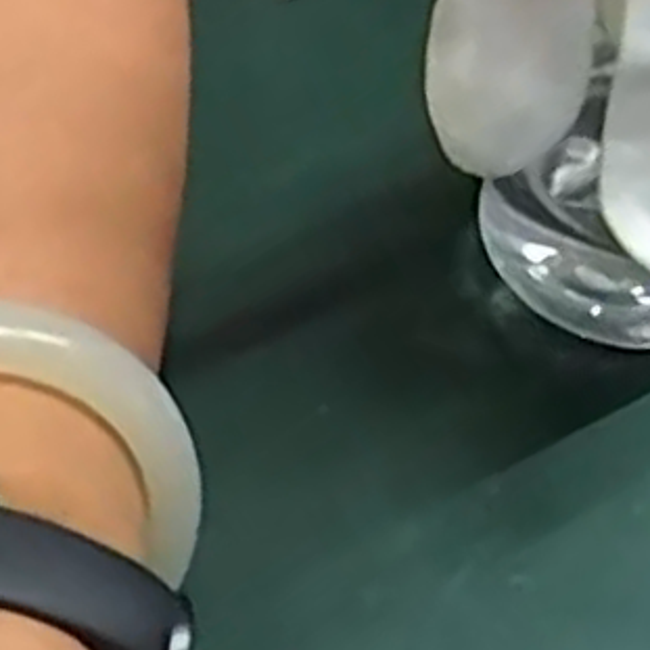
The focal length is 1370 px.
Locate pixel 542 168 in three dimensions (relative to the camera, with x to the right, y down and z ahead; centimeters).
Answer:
(4.5, -3.2, 27.7)

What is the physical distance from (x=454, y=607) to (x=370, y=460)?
0.03m

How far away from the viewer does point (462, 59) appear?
0.22 metres

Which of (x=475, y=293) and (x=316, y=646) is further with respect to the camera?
(x=475, y=293)

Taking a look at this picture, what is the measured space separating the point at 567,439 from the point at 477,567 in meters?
0.04

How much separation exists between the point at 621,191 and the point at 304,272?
0.408 feet

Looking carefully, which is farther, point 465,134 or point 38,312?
point 465,134

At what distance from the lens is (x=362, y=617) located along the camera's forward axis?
250 mm

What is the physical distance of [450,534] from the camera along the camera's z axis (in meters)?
0.26

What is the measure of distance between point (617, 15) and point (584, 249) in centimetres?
8.8

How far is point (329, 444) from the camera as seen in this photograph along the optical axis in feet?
0.89

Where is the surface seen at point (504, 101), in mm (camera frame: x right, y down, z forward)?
(29, -36, 218)

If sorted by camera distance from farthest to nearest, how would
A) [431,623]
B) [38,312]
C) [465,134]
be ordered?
[431,623]
[465,134]
[38,312]

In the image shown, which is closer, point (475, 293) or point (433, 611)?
point (433, 611)

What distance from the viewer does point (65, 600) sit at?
0.592 feet

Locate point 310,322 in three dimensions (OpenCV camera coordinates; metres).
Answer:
(-0.003, -0.001, 0.306)

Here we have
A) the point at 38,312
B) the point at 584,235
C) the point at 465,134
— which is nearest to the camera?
the point at 38,312

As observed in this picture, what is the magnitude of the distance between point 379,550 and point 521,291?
65 millimetres

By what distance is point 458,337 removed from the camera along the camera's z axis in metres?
0.29

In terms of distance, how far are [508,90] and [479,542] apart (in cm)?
8.8

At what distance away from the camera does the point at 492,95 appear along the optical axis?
0.22 m

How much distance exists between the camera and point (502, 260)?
288 mm

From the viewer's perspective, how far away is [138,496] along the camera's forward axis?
206 millimetres
